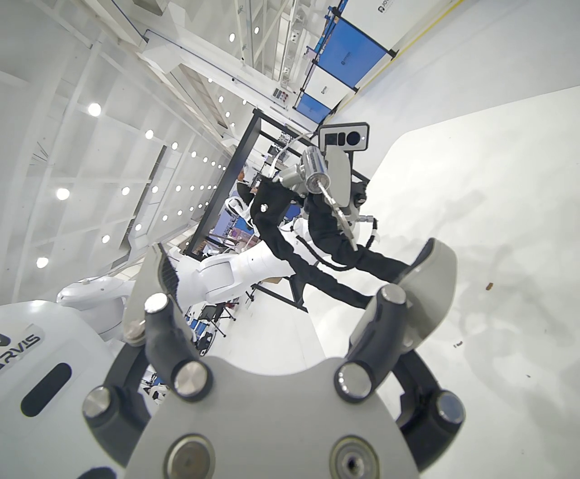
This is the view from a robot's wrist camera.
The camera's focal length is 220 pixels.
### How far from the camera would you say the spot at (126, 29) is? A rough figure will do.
approximately 2.6 meters

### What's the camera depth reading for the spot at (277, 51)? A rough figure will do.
approximately 5.5 meters

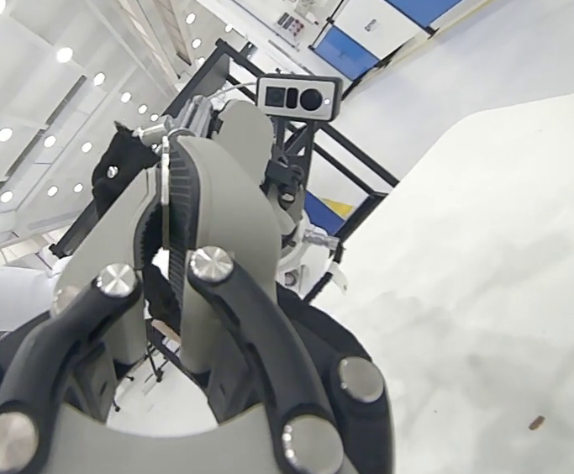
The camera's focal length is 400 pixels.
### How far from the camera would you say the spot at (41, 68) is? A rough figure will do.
approximately 4.2 meters

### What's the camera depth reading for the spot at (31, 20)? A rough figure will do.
approximately 3.5 meters

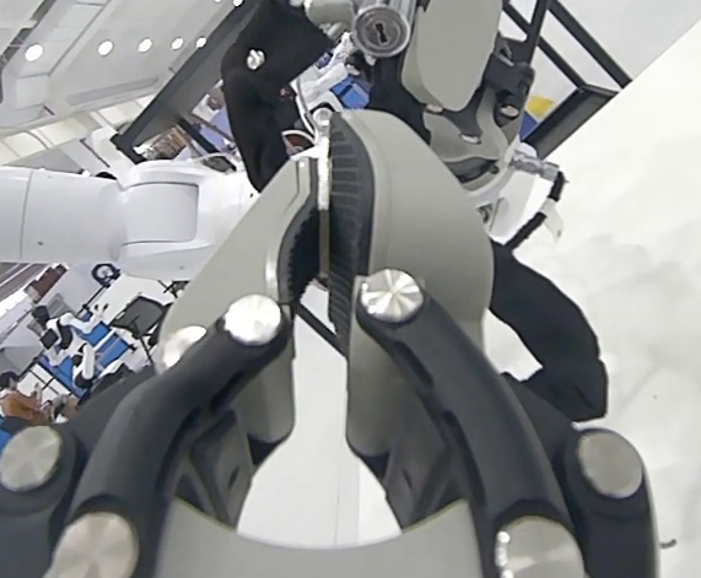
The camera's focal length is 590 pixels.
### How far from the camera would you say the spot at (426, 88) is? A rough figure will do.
approximately 0.2 meters

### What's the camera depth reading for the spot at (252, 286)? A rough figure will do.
approximately 0.1 meters

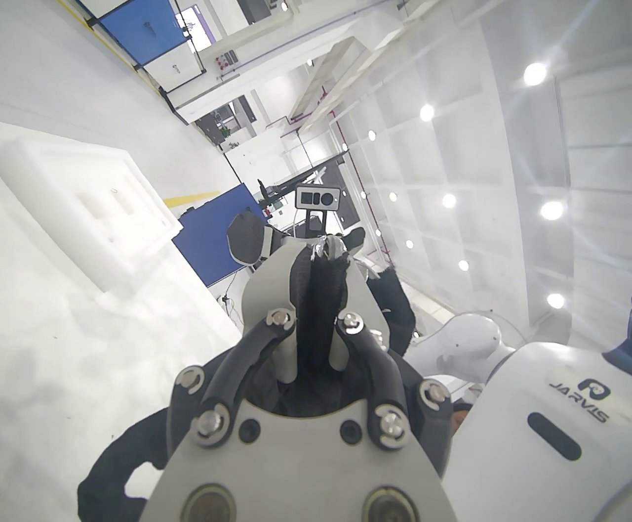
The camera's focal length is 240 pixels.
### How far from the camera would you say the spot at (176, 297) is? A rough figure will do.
approximately 0.5 meters

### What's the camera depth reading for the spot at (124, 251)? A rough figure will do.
approximately 0.3 meters

